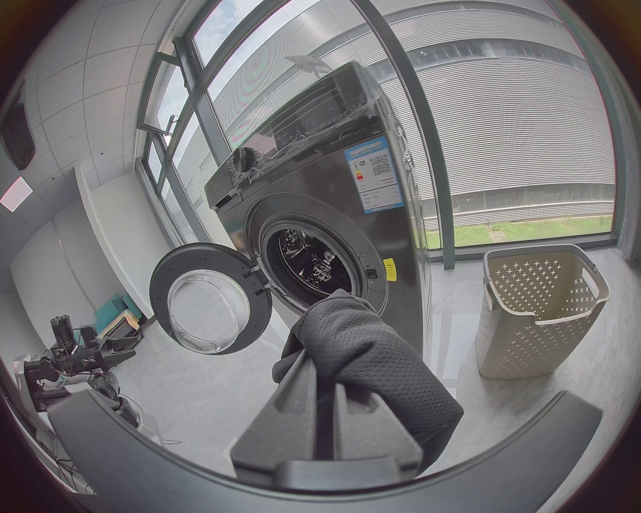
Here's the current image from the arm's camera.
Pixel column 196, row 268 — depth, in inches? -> 19.3
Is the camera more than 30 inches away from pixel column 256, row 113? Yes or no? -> yes
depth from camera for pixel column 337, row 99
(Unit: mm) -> 199
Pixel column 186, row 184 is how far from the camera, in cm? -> 202.8
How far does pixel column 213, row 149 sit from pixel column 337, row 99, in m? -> 1.568
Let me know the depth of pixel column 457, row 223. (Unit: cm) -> 86.0
